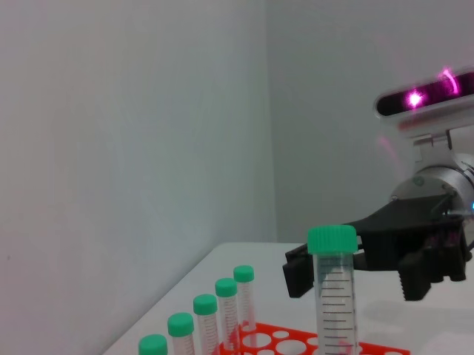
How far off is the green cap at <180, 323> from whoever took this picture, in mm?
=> 342
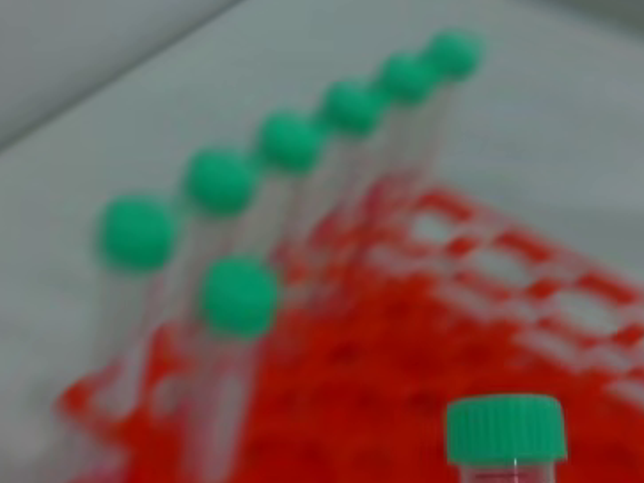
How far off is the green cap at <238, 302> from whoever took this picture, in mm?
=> 263
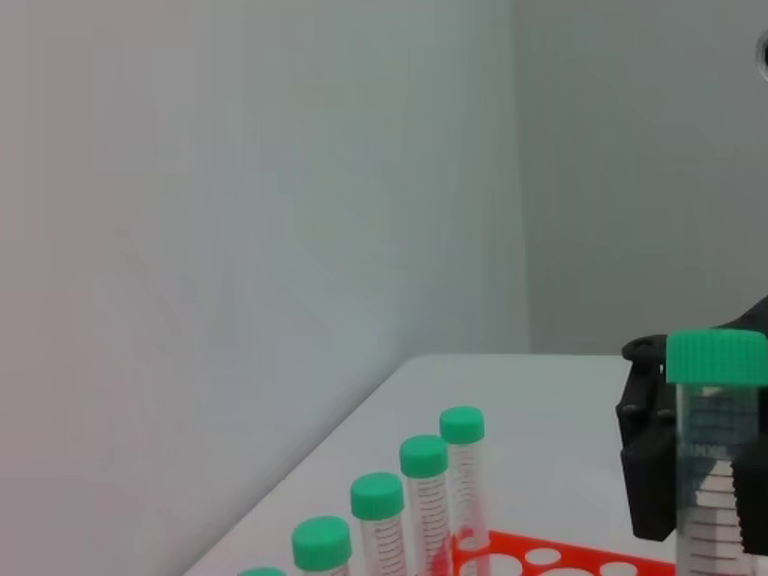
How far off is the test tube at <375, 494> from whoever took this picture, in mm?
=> 337
